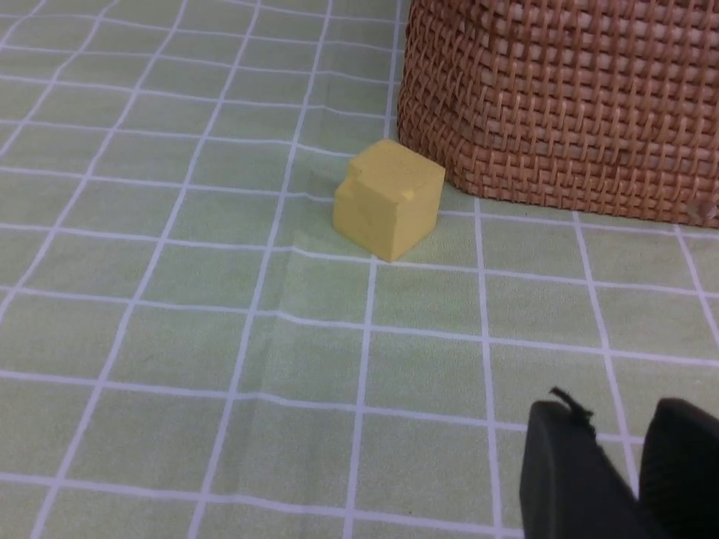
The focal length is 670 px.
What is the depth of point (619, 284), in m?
0.303
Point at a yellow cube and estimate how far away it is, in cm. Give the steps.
Location: (389, 198)
Edge pixels: (364, 248), (414, 152)
Span in the image = √((414 − 364)² + (248 − 152)²) = 108 px
Real span ≈ 4.7 cm
Depth = focal length × real span / span in the image = 670 × 4.7 / 108 = 29.2 cm
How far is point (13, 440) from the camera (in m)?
0.230
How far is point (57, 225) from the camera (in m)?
0.307
